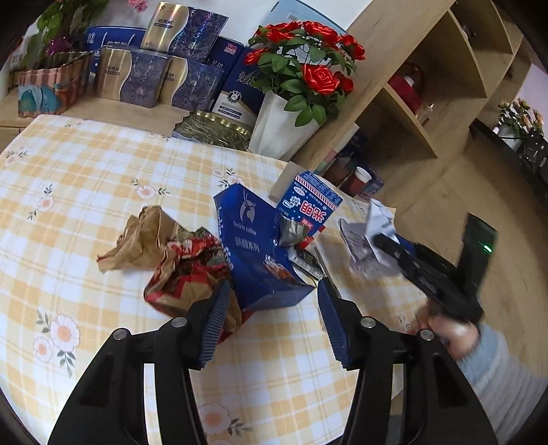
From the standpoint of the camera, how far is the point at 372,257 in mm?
265

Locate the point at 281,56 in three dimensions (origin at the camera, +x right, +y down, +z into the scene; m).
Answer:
(0.018, -0.348, 0.324)

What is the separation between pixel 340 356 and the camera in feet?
0.22

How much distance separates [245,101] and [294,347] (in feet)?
2.32

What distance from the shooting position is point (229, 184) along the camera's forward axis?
388 millimetres

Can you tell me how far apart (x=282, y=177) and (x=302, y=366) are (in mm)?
309

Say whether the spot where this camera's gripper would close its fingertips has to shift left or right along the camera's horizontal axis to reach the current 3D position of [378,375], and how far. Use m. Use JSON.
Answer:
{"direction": "right", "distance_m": 0.033}

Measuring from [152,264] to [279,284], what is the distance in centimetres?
12.6

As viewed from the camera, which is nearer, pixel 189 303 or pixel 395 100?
pixel 189 303

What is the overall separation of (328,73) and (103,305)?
1.697ft

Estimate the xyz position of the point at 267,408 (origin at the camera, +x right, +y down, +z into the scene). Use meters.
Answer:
(-0.005, 0.205, 0.173)

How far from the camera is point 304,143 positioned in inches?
22.00

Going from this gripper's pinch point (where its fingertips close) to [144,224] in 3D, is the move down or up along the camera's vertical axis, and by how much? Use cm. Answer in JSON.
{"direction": "up", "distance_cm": 3.7}

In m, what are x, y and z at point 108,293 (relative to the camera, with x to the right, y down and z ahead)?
(-0.175, 0.070, 0.167)

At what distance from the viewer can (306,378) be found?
0.725 ft

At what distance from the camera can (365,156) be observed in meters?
0.90

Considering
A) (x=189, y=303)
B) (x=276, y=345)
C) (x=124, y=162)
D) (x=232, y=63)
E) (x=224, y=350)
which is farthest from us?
(x=232, y=63)

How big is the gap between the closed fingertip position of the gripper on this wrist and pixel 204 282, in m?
0.07

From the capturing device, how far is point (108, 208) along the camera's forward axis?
220mm

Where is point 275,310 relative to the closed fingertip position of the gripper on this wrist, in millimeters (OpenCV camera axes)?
(4, 77, 139)

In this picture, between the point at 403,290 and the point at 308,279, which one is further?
the point at 403,290

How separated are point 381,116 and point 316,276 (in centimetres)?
85.6

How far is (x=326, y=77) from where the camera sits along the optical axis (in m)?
0.33

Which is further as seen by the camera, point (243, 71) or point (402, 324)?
point (243, 71)

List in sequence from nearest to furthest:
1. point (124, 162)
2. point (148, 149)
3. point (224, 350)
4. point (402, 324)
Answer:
point (224, 350)
point (124, 162)
point (148, 149)
point (402, 324)

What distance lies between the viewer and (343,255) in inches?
17.27

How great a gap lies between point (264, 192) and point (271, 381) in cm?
34.1
